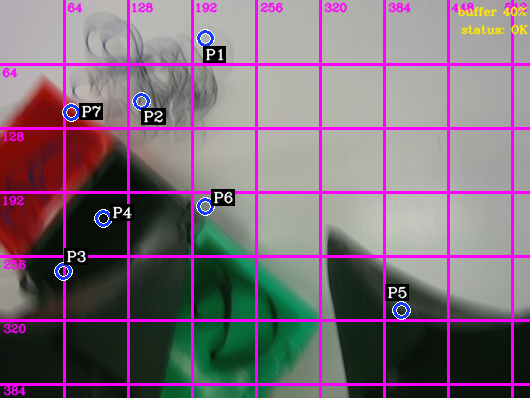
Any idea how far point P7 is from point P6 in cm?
16.2
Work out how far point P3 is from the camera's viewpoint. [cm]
36.9
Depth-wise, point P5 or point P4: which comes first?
point P5
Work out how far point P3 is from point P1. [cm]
30.8
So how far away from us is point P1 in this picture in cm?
43.3
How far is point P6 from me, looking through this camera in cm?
38.2
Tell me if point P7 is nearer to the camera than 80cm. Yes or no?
yes
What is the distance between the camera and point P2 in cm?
43.2
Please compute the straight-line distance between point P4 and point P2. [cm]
15.1
